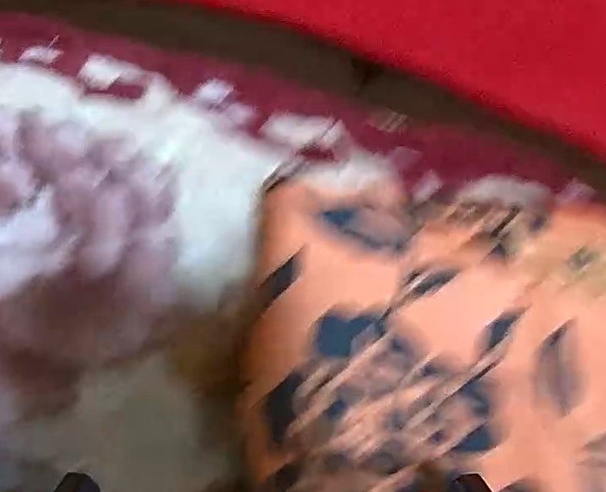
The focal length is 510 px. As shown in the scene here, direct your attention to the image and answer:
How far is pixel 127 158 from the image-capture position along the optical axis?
0.197 meters

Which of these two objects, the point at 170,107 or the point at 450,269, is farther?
the point at 170,107

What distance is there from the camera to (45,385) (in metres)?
0.132

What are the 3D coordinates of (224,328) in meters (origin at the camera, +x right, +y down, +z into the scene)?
(-0.026, 0.027, 0.166)

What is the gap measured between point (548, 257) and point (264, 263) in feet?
0.417

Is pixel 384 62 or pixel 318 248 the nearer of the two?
pixel 318 248

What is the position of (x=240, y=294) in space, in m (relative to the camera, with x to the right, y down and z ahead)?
(-0.022, 0.017, 0.176)

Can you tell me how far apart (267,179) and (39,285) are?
0.103m

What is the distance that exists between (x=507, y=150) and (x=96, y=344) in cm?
26.2

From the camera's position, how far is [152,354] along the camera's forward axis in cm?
15.2

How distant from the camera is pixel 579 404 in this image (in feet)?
0.487

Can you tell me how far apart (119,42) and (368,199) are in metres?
0.181

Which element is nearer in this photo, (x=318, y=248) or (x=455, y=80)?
(x=318, y=248)

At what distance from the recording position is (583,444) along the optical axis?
13.9 cm

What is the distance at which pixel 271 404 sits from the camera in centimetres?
13.3

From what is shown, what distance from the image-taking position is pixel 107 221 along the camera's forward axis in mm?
174

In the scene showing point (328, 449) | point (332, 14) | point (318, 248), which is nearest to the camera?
point (328, 449)

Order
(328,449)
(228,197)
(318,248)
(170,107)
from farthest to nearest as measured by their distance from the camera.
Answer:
1. (170,107)
2. (228,197)
3. (318,248)
4. (328,449)

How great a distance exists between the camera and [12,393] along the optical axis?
126mm

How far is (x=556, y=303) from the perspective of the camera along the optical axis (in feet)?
0.576

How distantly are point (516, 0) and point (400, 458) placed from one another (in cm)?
30.8

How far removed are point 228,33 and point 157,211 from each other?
0.558 ft

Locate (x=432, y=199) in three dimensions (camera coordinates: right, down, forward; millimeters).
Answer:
(59, -22, 228)
